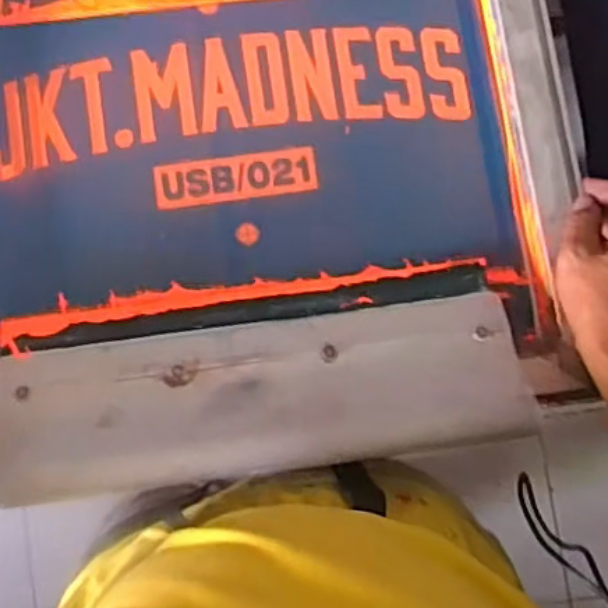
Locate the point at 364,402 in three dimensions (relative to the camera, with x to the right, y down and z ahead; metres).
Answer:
(0.038, 0.063, 0.530)

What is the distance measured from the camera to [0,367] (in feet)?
1.719

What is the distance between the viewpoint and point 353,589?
0.375m

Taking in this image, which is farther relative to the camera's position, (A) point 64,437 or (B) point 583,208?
(B) point 583,208

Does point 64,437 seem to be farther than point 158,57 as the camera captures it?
No

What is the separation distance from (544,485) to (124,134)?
3.391ft

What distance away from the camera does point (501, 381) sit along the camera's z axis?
0.535 meters

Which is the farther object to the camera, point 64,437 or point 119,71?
point 119,71

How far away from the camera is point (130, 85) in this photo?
571 millimetres

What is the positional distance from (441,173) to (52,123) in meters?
0.289

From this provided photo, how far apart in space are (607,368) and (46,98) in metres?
0.423

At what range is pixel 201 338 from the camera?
54.1 cm

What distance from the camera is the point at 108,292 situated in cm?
55.9

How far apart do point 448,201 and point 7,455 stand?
353mm

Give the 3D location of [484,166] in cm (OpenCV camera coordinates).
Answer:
(13.0, -10.1, 59.2)

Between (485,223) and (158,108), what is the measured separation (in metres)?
0.253

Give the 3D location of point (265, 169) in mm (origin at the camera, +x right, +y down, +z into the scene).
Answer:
(-29, -99, 576)

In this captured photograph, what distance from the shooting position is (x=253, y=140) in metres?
0.579

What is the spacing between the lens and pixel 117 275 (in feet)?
1.838

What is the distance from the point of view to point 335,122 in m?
0.584

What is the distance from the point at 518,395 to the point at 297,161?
0.220 meters
